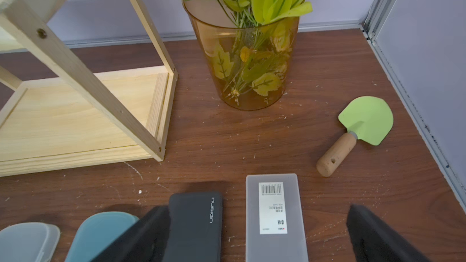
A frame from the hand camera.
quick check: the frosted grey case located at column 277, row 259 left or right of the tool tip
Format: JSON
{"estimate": "right"}
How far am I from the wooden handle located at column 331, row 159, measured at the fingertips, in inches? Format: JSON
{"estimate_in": 9}
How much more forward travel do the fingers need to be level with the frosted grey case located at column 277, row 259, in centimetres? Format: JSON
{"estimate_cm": 6}
